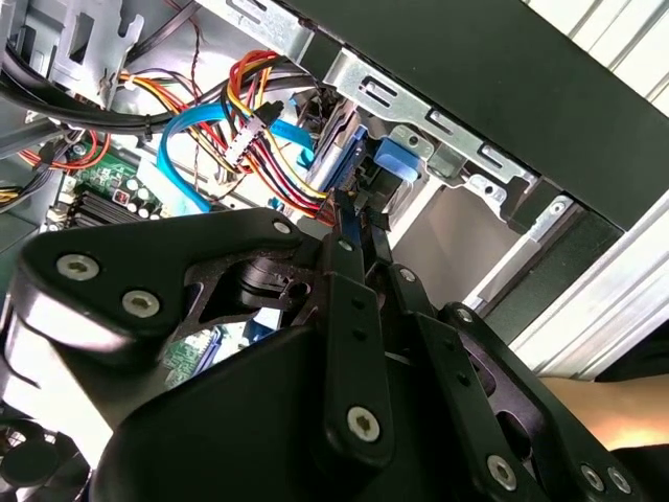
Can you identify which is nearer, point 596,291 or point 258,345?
point 258,345

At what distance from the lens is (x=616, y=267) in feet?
1.185

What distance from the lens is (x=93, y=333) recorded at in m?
0.063

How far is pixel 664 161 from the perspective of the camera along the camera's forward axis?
0.139m

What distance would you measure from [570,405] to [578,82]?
369mm

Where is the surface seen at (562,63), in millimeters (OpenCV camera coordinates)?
(71, -57, 126)

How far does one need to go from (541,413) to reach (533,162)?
0.086 metres

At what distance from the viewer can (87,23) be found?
22.3cm

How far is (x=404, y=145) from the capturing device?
0.505 feet

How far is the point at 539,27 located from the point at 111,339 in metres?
0.137

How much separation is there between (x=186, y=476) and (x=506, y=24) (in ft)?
0.448

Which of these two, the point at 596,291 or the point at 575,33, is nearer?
the point at 575,33

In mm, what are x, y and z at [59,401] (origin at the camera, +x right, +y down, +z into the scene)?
(-45, 25, 68)

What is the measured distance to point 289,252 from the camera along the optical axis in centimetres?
10.9

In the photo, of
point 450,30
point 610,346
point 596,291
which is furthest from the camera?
point 610,346

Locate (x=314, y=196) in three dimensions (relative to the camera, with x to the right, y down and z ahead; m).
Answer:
(-0.007, -0.021, 0.162)

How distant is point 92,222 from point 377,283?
28.0 centimetres

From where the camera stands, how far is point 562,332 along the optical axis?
396 millimetres

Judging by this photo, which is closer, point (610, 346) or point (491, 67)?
point (491, 67)

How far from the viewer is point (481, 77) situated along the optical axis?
0.128m

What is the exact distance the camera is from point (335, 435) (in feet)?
0.197

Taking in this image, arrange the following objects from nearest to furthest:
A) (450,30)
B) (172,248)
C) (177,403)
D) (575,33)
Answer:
(177,403)
(172,248)
(450,30)
(575,33)
